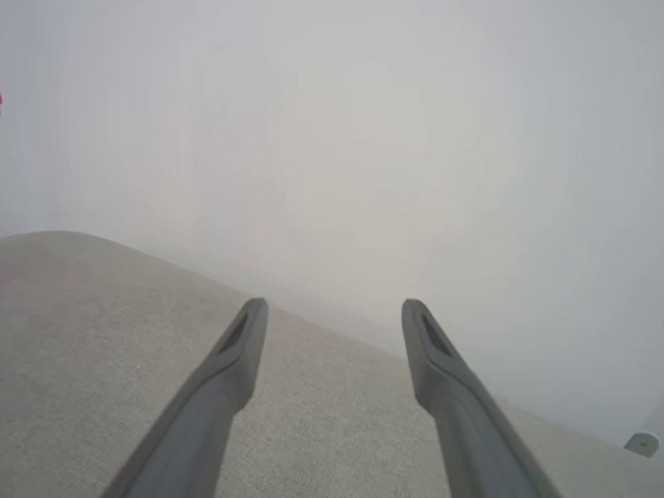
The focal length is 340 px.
Question: Could you tell me how far apart the point at (180, 312) and the point at (112, 111) really are? Give it in millimetres.
Answer: 474mm

Question: Distance of the point at (406, 203) from the lens? Give it in millimetres.
Answer: 491mm

Question: How much farther than the point at (141, 287) is the point at (330, 255) from the camera? Give it in millimetres.
Answer: 130mm

Question: In this picture, how far from the camera is the point at (331, 301)? Give it in millimetres.
Answer: 582mm

